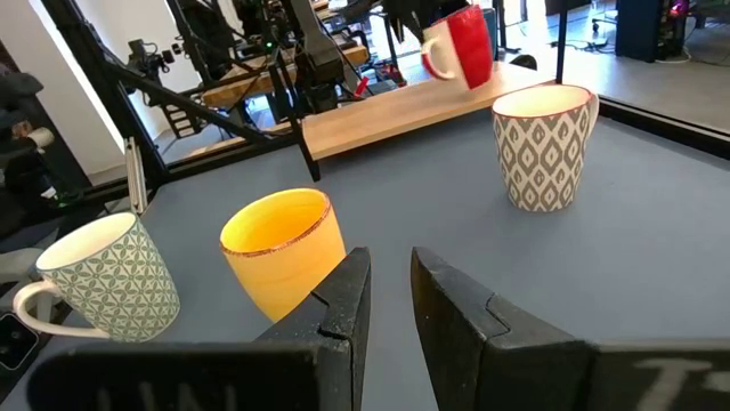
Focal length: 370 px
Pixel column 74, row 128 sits 3565 millimeters from the camera.
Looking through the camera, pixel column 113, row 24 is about 3378 millimeters away.
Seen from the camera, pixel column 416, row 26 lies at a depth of 522 millimeters.
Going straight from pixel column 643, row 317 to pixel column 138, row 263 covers 404 millimeters.
